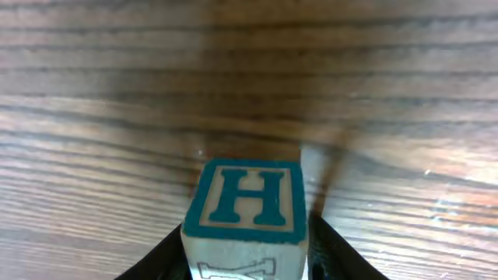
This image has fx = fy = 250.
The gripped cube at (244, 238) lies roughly 4.0 cm from the fingertips.
